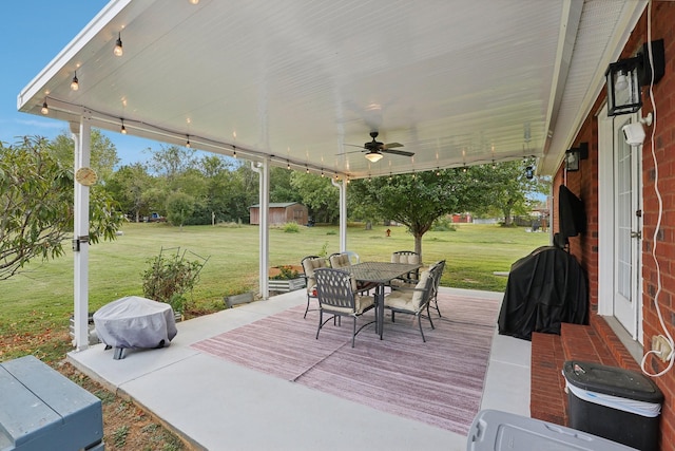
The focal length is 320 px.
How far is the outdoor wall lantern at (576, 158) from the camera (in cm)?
369.7
